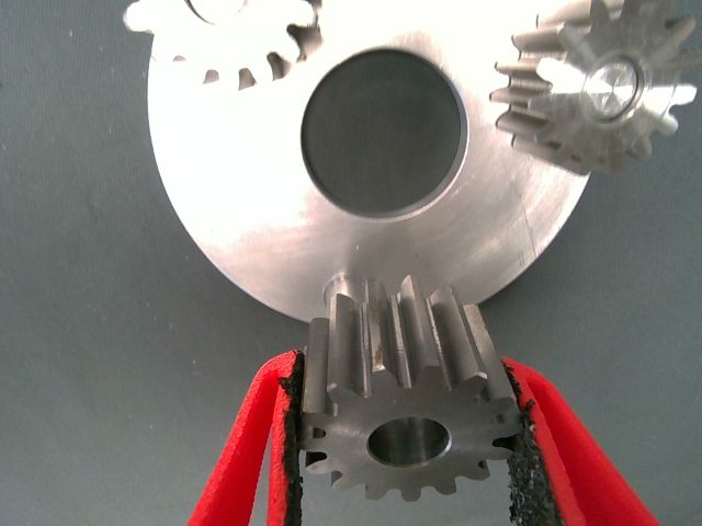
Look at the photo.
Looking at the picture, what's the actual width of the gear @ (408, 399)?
About 3.7 centimeters, judging by the image.
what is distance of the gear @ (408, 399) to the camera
Somewhere near 7.5 centimeters.
